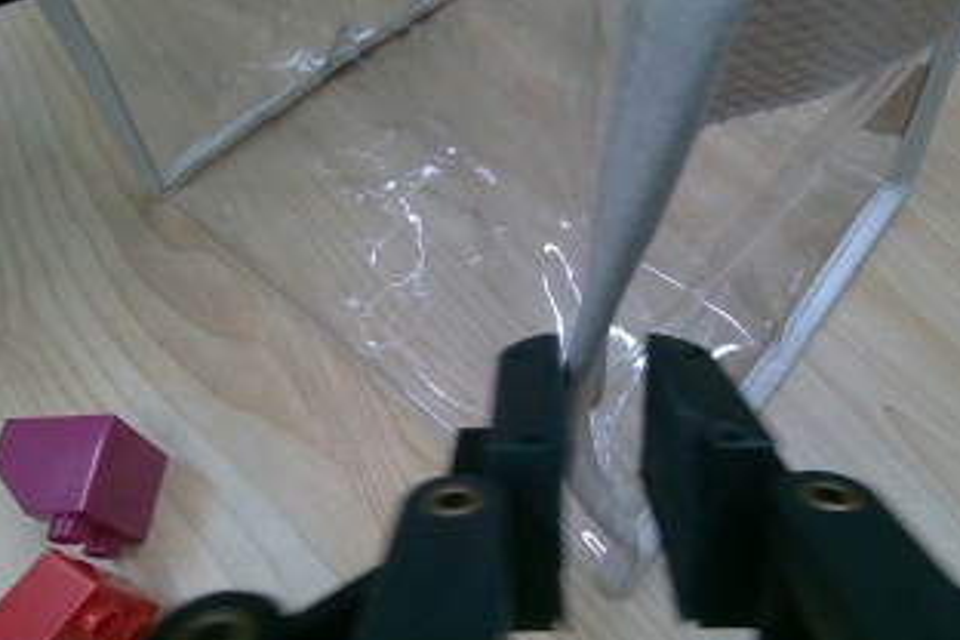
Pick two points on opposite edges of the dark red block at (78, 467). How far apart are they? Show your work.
True size ≈ 3.4 cm
Edge pixels: (51, 540), (98, 416)
Size in the image = √((98 − 51)² + (540 − 416)²) = 133 px
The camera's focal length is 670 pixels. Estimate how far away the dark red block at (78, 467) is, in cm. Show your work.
Depth = focal length × true size / size in the image = 670 × 3.4 / 133 = 17.1 cm
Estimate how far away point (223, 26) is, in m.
0.334
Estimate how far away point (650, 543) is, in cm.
19.9
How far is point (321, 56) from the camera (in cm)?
32.0
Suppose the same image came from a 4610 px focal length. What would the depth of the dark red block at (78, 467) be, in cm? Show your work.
Depth = focal length × true size / size in the image = 4610 × 3.4 / 133 = 117.8 cm
